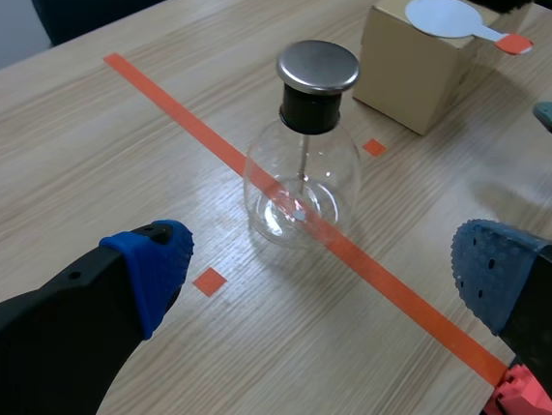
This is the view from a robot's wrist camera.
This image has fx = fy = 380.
> Distance of the flask @ x=303, y=180 from the lens?
10.7 inches
> Compare the depth of the point at x=29, y=117 and the point at x=139, y=401. Which is farther?
The point at x=29, y=117
> How far does the point at x=113, y=151 lie from the point of view of this shot?
15.3 inches
> From where the camera is, is the point at x=226, y=239 the more distant one compared to the point at x=37, y=135? (Y/N)
N
> Tell me the distance from the camera to the point at x=165, y=370.
10.6 inches
> Depth to the point at x=266, y=256, please.
12.7 inches
> Estimate the true distance between the flask @ x=303, y=180 and the point at x=165, y=370.
6.6 inches
